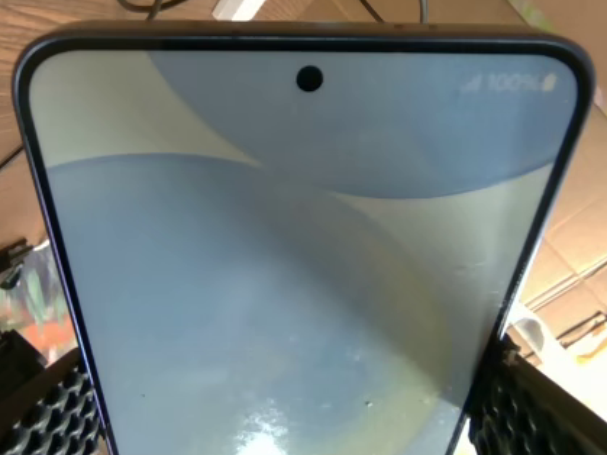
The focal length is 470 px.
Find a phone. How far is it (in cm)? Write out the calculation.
Pixel: (297, 173)
Edges: (52, 243), (536, 243)
Size in the image = 536 - 52 = 484 px
True size ~ 7.3 cm
Distance = focal length * true size / size in the image = 470 * 7.3 / 484 = 7.1 cm
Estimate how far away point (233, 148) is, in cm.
6.4
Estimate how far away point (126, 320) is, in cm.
7.9
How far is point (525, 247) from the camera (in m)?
0.07
